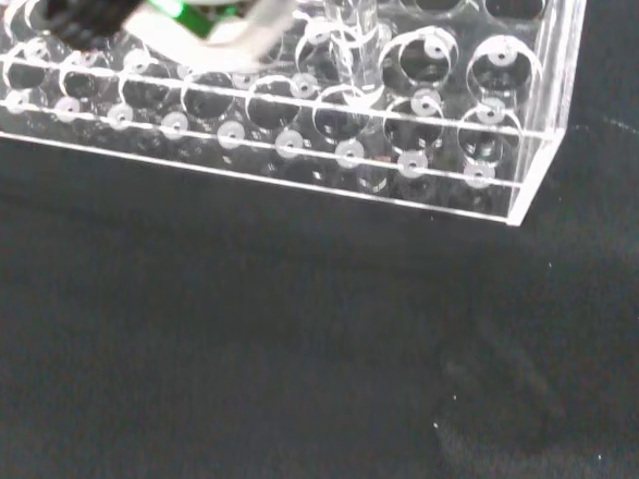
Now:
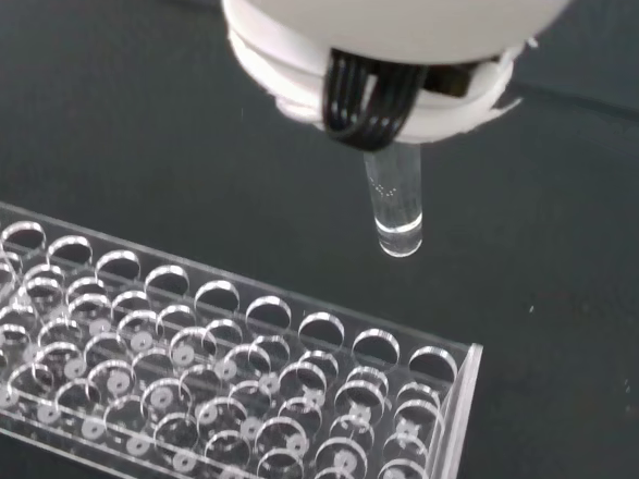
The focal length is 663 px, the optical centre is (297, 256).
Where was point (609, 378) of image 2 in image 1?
out of view
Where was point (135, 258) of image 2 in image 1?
out of view
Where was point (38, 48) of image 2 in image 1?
out of view
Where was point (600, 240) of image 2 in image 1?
out of view
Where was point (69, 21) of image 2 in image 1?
out of view
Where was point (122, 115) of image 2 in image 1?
out of view
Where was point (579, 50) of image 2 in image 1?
out of view
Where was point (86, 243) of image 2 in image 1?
out of view
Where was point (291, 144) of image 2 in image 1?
out of view
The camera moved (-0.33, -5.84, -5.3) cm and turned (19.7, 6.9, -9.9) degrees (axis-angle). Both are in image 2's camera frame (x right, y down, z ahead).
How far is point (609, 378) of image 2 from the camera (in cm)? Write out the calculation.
Match in image 1: out of view, so can't triangulate
Depth ≈ 34.8 cm
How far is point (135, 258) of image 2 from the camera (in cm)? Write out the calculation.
Match in image 1: out of view, so can't triangulate
Depth ≈ 30.7 cm
